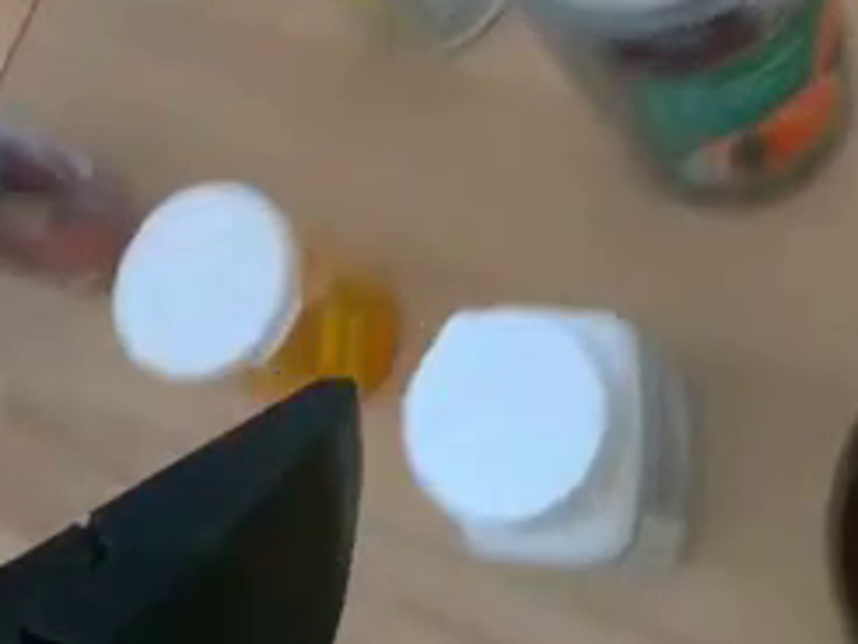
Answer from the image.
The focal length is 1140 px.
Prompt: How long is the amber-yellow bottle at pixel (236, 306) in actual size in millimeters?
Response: 72 mm

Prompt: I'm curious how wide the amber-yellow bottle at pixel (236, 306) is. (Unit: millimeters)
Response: 38 mm

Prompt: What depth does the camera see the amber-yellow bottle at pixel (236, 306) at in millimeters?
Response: 252 mm

